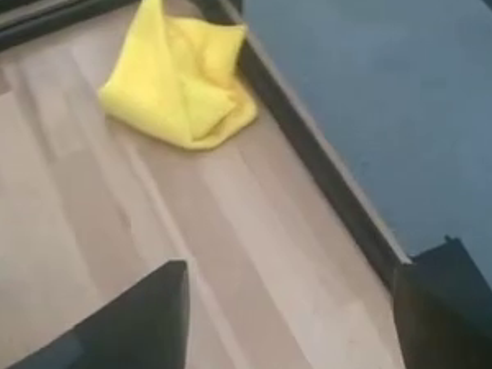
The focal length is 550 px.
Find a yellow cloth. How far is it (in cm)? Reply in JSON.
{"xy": [173, 91], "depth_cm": 56.8}
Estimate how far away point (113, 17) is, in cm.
65.3
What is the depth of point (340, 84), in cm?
168.4
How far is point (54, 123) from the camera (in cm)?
58.7
